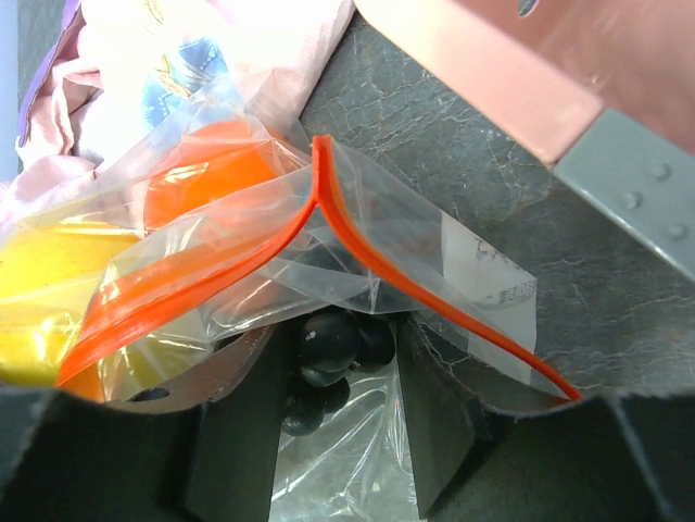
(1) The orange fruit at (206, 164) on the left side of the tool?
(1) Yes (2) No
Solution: 1
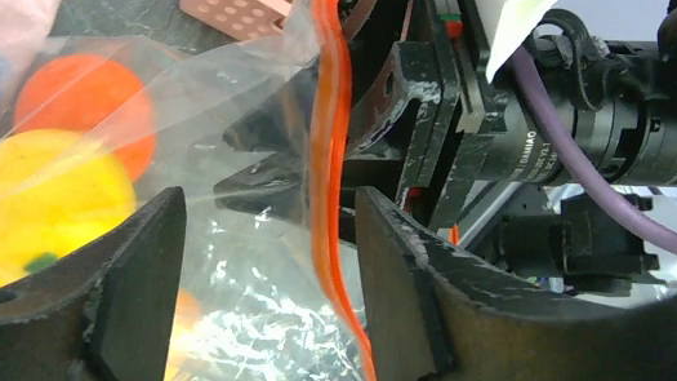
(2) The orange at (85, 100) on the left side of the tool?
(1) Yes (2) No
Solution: 1
